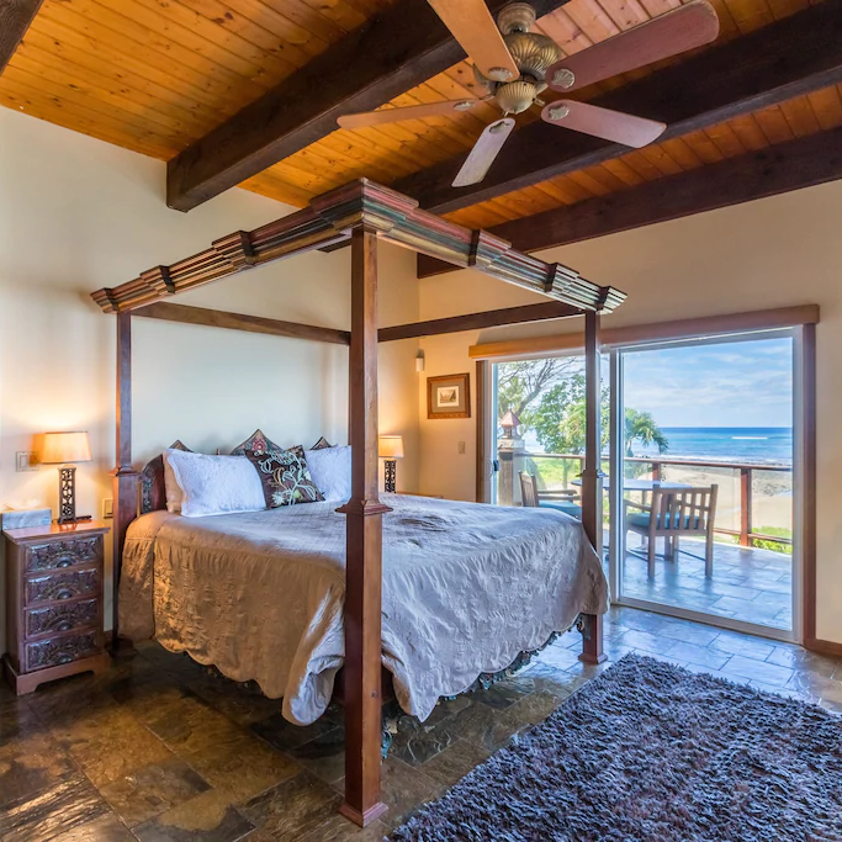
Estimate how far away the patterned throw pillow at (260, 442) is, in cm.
414.1
